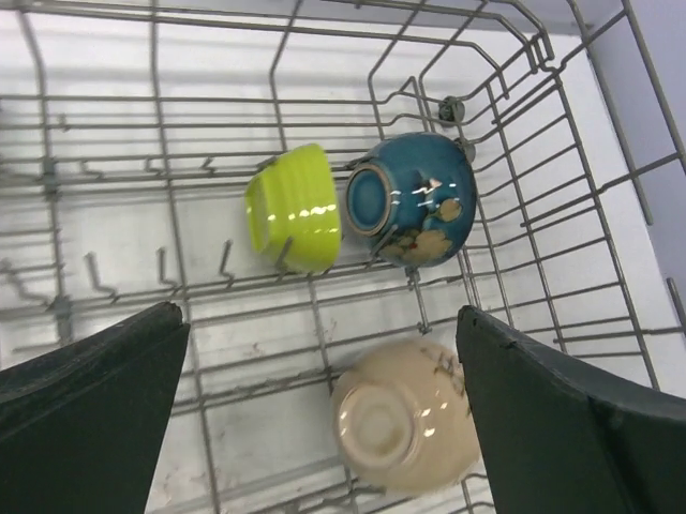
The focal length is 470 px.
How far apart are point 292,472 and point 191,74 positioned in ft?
1.256

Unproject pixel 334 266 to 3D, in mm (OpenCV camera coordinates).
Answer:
(-8, 9, 453)

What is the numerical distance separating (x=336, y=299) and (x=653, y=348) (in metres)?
0.460

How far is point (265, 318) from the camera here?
1.408ft

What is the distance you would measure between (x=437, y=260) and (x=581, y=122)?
420mm

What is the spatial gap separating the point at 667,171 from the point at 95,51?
2.442 ft

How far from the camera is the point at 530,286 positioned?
0.554 m

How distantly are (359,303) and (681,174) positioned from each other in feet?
1.724

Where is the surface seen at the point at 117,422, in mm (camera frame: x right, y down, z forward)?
(-51, 37, 102)

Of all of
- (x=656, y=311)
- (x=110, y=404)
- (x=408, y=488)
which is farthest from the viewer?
(x=656, y=311)

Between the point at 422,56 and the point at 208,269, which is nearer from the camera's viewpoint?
the point at 208,269

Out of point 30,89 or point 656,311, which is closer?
point 30,89

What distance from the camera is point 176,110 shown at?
0.432 meters

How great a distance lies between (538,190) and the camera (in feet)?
1.976

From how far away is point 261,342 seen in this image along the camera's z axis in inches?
16.63

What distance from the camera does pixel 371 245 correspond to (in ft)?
1.323

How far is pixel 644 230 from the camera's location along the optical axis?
2.193 feet

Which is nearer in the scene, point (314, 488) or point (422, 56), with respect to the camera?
point (314, 488)

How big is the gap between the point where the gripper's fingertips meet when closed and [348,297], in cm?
31.0

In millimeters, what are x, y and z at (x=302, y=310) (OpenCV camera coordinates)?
(-39, 51, 445)

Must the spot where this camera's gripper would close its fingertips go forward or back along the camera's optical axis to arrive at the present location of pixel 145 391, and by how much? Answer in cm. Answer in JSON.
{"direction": "back", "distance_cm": 3.3}

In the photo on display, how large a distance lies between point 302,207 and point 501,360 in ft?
0.814

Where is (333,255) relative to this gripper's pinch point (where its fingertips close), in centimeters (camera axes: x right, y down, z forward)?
(0.1, -2.0, 20.7)

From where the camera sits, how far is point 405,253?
391 millimetres

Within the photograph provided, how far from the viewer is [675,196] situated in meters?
0.671

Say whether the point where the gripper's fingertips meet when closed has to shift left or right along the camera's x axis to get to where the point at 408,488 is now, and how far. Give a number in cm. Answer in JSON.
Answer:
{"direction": "right", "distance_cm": 5.2}

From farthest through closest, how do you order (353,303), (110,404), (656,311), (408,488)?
1. (656,311)
2. (353,303)
3. (408,488)
4. (110,404)
